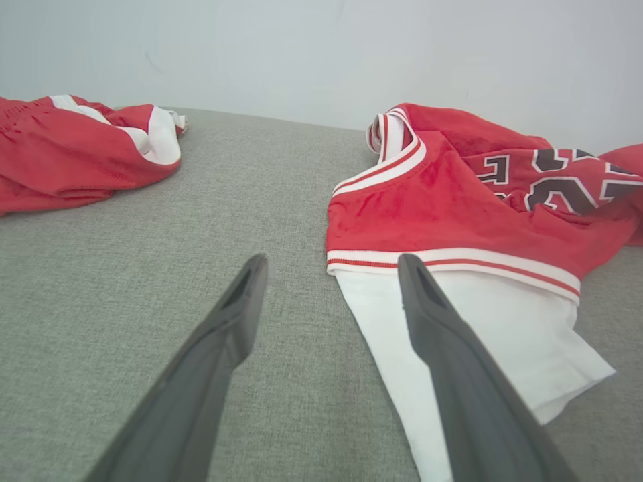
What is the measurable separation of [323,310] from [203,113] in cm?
35.9

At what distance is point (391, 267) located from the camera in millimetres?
207

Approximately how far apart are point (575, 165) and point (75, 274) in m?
0.365

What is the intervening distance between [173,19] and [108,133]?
42.8 centimetres

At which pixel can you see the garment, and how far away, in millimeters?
[469, 208], 227 millimeters

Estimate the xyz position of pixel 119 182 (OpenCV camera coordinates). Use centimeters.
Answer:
(-15.3, -4.4, 24.4)

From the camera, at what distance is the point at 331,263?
0.211 meters

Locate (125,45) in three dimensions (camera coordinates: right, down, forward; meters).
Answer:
(-0.339, -0.338, 0.558)

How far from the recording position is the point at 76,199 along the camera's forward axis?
0.238m

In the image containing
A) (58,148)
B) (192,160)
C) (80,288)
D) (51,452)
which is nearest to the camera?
(51,452)

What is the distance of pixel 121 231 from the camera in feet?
0.735

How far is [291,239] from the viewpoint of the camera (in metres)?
0.229

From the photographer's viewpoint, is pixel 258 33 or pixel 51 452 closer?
pixel 51 452

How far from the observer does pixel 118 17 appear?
21.05 inches

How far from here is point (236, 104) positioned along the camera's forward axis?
1.971ft

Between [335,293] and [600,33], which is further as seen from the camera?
[600,33]

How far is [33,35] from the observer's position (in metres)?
0.553

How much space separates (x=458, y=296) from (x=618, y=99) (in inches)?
25.40
